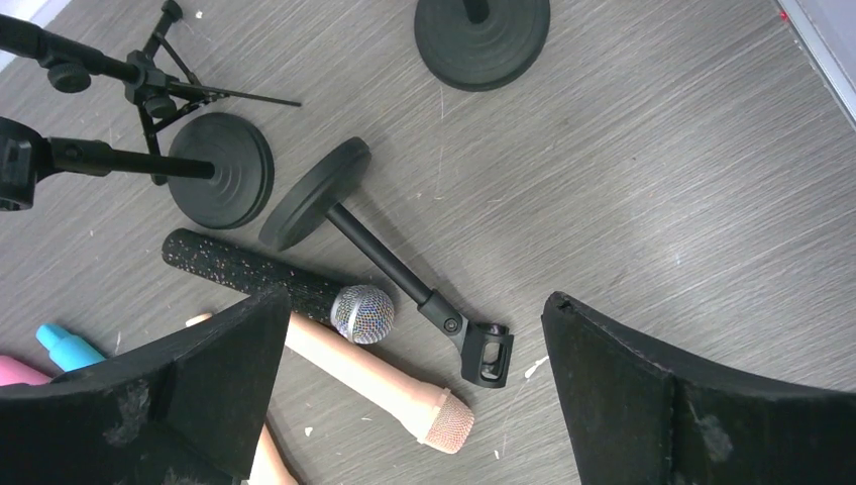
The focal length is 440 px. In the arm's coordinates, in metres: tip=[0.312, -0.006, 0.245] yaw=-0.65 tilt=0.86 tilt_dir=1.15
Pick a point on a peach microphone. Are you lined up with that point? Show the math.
Peach microphone: pixel (384, 384)
Spot straight below the gripper: (486, 257)
Offset right in the image ≈ -0.082 m
Offset up in the image ≈ -0.107 m
Image right, in the arm's axes = (cos(yaw), sin(yaw)) = (cos(-0.65), sin(-0.65)) = (0.796, -0.605)
Image up, in the arm's axes = (-sin(yaw), cos(yaw)) = (0.605, 0.796)
Move = offset right × image right + offset up × image up = -0.082 × (0.796, -0.605) + (-0.107) × (0.605, 0.796) = (-0.130, -0.036) m
Target = tip + move = (0.312, -0.006) + (-0.130, -0.036) = (0.182, -0.042) m
Length of the move = √((-0.130)² + (-0.036)²) = 0.135 m
Lined up (within 0.02 m)? 0.135 ≥ 0.02, so no
